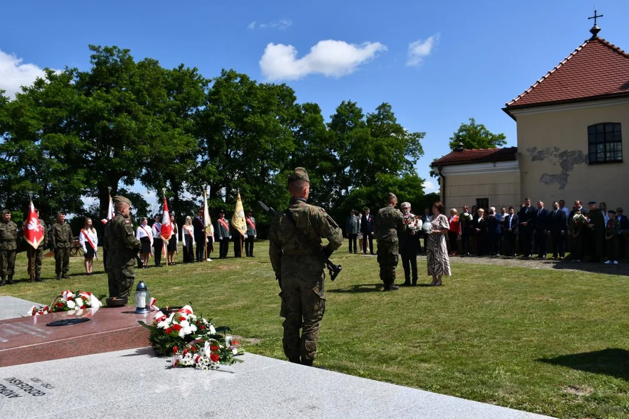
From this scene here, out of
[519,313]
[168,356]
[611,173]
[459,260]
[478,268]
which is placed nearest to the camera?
[168,356]

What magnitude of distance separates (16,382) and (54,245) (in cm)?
1393

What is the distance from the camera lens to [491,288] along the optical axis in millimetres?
11930

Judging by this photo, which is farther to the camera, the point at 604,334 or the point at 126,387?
the point at 604,334

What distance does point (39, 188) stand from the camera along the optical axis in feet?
109

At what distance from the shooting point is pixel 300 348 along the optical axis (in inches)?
235

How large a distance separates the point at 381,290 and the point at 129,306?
6.07m

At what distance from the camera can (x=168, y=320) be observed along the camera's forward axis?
580 centimetres

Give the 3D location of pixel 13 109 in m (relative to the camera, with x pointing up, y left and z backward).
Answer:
(6.20, 18.67, -33.38)

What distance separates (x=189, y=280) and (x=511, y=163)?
54.6 ft

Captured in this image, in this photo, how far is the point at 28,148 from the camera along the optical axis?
32812 millimetres

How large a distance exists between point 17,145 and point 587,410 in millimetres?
35333

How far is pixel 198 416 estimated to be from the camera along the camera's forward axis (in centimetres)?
383

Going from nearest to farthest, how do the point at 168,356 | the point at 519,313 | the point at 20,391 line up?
the point at 20,391, the point at 168,356, the point at 519,313

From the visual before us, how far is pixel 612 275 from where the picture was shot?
1384 cm

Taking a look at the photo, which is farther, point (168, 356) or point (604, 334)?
point (604, 334)

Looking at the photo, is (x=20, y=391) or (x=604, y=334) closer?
(x=20, y=391)

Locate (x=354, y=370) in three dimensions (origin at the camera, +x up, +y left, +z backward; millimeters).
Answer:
(-1792, -449, -5961)

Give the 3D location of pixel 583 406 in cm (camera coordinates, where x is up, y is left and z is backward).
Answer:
(-166, -227, -453)

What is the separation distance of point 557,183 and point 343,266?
12420 mm

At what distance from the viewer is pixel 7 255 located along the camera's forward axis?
1662cm

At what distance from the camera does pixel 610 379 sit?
17.2ft

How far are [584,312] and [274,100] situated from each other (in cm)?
4148
